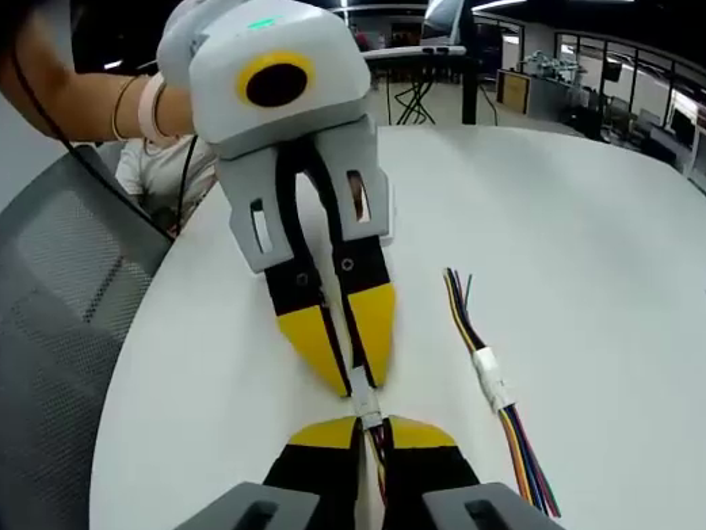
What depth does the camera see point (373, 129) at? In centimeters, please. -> 12.8 centimeters, roughly.
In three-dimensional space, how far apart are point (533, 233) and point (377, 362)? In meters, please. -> The distance is about 0.177 meters.
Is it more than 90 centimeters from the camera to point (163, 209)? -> nope
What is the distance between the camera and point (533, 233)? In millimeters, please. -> That's 205 millimeters.
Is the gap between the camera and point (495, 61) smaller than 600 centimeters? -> yep
